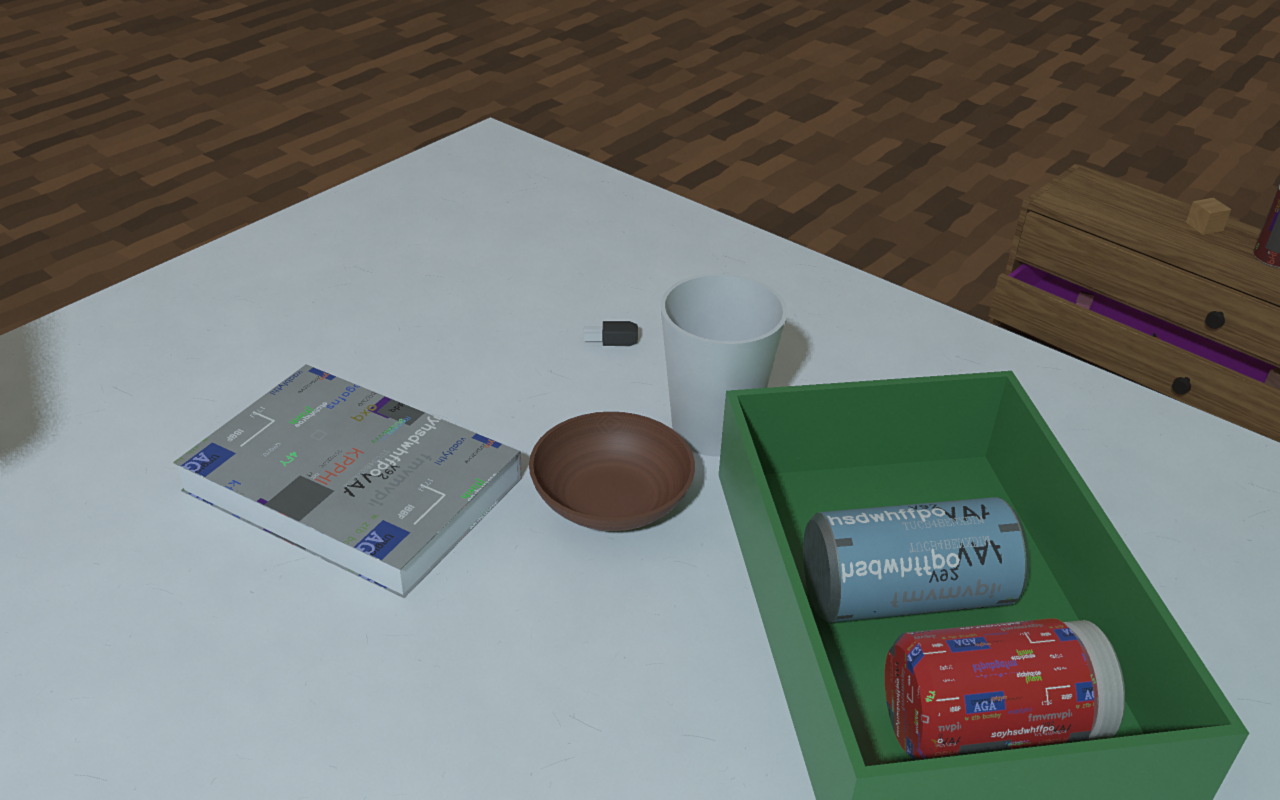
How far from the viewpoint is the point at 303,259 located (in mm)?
1051

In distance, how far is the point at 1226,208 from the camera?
1908 millimetres

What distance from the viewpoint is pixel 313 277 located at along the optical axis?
3.376 ft

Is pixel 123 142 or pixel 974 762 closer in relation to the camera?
pixel 974 762

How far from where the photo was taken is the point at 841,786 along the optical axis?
58.9cm

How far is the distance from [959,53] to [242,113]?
7.146 feet

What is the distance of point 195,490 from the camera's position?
807 millimetres

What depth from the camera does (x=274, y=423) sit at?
833mm

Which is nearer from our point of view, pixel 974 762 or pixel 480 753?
pixel 974 762

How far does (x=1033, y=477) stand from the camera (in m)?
0.789

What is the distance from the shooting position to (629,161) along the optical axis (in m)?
3.145

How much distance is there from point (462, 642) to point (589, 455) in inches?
6.99

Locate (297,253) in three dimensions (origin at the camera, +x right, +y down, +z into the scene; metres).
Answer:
(-0.302, -0.129, 1.059)

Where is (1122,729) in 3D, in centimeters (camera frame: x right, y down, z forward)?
(27.2, 18.6, 67.7)

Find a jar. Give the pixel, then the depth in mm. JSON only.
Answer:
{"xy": [1002, 687], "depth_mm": 619}

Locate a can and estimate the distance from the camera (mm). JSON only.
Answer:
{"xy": [915, 559], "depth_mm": 698}

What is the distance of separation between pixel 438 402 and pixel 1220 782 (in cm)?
56.4

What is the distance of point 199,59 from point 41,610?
3.227 m

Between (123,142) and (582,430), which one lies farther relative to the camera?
(123,142)
